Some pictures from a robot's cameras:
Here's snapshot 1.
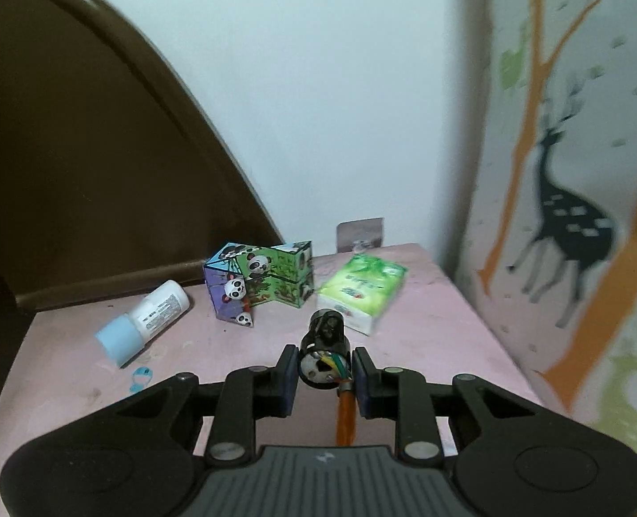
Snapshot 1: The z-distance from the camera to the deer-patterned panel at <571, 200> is 15.0 cm.
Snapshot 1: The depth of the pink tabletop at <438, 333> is 26.1 cm.
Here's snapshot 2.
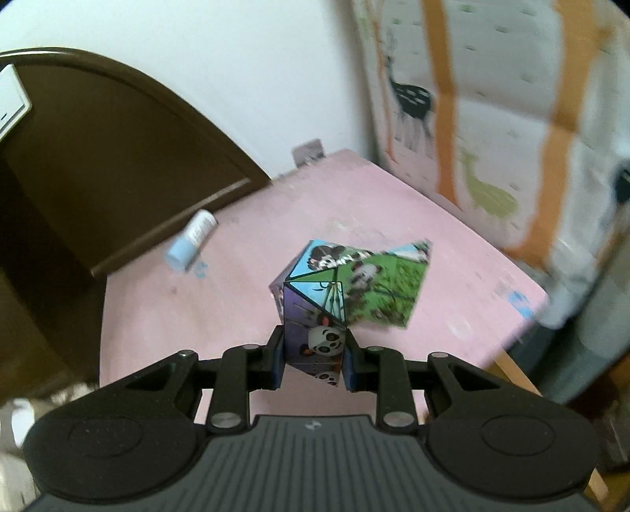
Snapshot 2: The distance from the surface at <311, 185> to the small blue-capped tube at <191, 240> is 19.5 cm.
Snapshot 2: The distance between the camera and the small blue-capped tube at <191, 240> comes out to 36.8 cm.
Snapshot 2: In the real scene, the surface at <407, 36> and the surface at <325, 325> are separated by 27.3 cm, point to point.
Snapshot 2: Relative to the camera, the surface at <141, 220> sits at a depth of 38.6 cm.
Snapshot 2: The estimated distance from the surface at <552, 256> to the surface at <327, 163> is 36.6 cm.
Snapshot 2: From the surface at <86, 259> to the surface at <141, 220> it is 12.1 cm.
